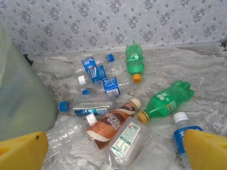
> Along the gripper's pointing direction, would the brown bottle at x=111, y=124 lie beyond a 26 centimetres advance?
No
